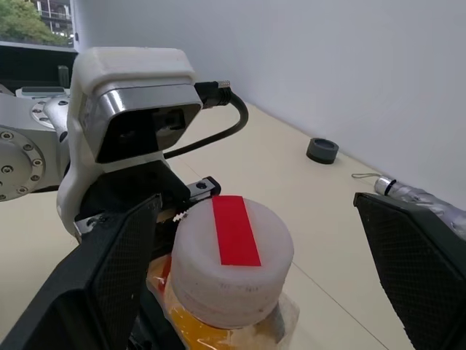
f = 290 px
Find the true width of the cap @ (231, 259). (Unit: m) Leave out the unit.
0.037
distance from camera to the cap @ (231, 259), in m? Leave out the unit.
0.088
